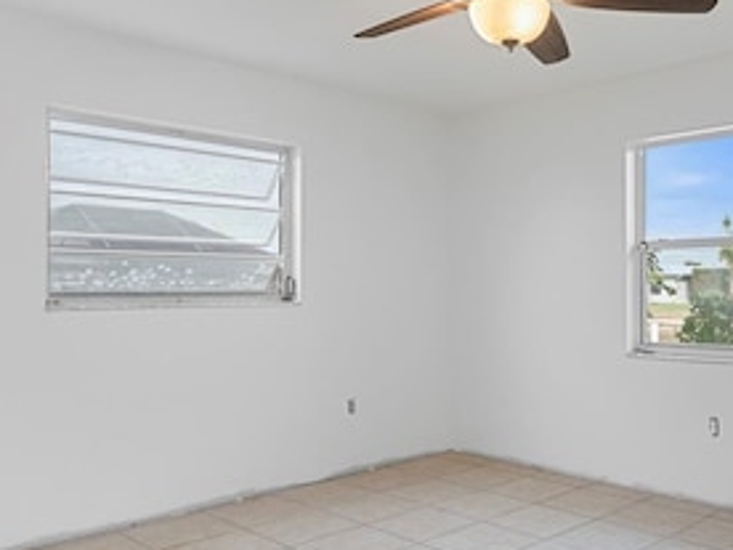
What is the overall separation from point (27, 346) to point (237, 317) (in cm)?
106

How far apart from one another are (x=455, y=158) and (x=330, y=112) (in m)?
1.07

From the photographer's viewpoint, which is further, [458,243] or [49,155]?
[458,243]

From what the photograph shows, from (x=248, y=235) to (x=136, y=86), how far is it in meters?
1.01

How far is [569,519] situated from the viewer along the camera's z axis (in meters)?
3.83

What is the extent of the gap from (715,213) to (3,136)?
362 centimetres

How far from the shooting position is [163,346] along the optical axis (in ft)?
14.4

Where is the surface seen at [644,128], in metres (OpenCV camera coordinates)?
(1.65, -0.87, 4.26)

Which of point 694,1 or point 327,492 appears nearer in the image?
point 694,1

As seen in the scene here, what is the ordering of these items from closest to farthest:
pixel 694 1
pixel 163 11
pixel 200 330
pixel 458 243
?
pixel 694 1
pixel 163 11
pixel 200 330
pixel 458 243

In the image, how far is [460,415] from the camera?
5.55 m

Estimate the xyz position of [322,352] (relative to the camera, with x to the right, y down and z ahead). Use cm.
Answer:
(-23, 49, 496)

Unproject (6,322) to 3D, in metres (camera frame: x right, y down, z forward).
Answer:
(-1.59, 0.22, 3.94)

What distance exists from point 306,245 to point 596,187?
1.85 metres

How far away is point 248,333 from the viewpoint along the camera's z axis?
15.3 ft

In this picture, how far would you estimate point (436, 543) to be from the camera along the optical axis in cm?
361

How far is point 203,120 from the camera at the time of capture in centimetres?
450

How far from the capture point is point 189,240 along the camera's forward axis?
4.57 m

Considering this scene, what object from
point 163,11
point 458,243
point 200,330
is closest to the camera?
point 163,11

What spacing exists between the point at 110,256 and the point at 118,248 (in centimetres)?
6

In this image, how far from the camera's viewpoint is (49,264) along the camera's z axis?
4.10m

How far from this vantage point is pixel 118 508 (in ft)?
13.8

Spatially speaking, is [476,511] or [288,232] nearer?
[476,511]
